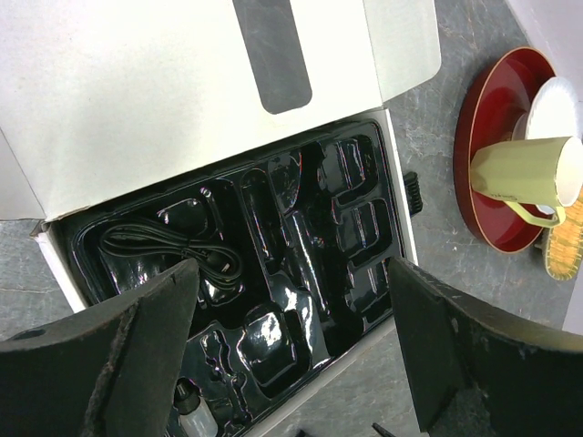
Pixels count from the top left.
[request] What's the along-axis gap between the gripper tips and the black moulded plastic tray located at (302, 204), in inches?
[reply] 4.7
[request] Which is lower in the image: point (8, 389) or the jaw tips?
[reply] point (8, 389)
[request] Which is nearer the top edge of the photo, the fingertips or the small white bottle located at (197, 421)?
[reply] the fingertips
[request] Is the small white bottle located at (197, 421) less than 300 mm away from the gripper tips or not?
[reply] yes
